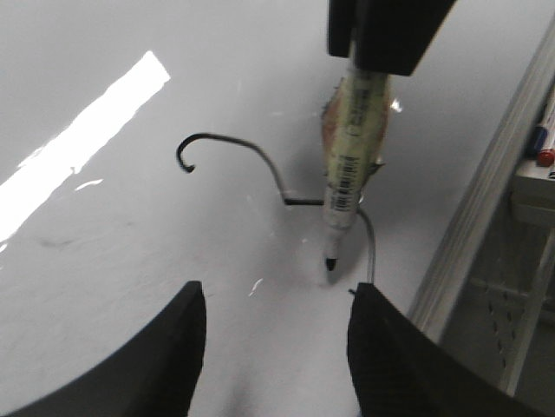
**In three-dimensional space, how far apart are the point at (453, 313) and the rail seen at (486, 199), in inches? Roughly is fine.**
approximately 3 inches

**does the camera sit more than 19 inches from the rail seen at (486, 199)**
nope

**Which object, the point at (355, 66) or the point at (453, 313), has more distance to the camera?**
the point at (453, 313)

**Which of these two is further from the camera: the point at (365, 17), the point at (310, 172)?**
the point at (310, 172)

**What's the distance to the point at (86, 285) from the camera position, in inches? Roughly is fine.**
approximately 6 inches

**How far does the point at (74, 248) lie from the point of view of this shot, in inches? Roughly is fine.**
approximately 7 inches

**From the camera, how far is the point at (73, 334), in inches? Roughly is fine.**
approximately 6 inches

